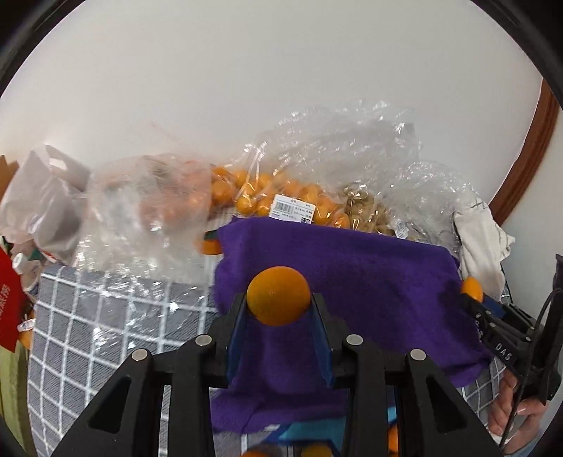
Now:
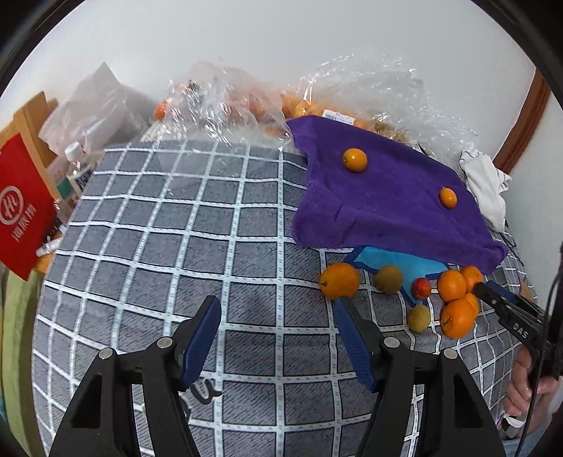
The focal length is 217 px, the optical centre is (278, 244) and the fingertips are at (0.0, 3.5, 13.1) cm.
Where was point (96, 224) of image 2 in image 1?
[49, 370]
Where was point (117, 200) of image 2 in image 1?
[59, 349]
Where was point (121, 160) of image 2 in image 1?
[55, 293]
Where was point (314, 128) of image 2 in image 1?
[249, 247]
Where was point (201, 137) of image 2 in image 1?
[118, 272]
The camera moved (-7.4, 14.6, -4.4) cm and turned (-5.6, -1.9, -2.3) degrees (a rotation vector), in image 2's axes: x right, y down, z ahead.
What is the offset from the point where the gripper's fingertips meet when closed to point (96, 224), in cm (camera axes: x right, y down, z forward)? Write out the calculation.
In image 1: (49, 370)
Lens distortion: too large to triangulate
Depth by eye ≈ 17.0 cm
Right of the camera ≈ -19.4 cm
Down from the camera ≈ -2.2 cm
Offset = (right, down, depth) - fingertips = (-19.4, -2.2, 17.0) - (0.0, 3.5, 13.1) = (-19.4, -5.7, 3.9) cm
Would closing now pinch that exact spot? no
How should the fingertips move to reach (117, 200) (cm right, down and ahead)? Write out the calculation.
In image 1: (59, 349)
Lens distortion: too large to triangulate
Depth by eye ≈ 19.0 cm
Right of the camera ≈ -17.9 cm
Down from the camera ≈ -4.9 cm
Offset = (right, down, depth) - fingertips = (-17.9, -4.9, 19.0) - (0.0, 3.5, 13.1) = (-17.9, -8.4, 5.9) cm
Would closing now pinch that exact spot? no
